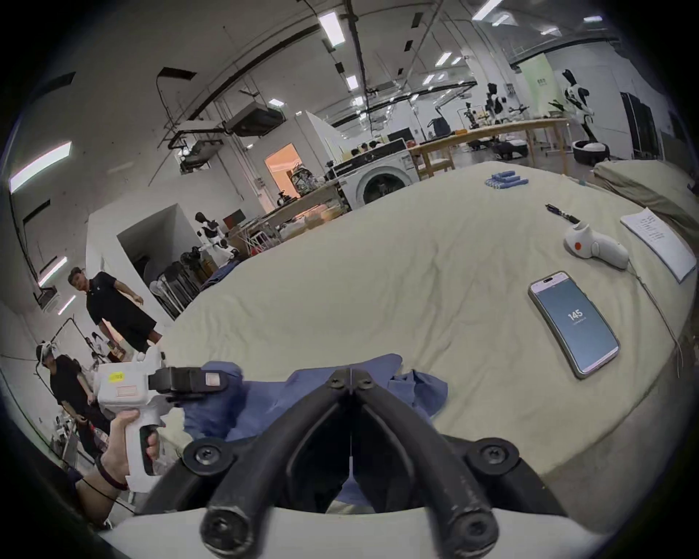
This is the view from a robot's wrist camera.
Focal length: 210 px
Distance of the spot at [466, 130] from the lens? That's 1168 millimeters.
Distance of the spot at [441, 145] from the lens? That's 1272 millimeters.
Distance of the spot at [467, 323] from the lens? That's 246 millimeters.
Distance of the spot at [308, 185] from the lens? That's 1755 millimeters.
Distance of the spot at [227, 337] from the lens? That's 520 millimeters.
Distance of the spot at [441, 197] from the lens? That's 670 millimeters.
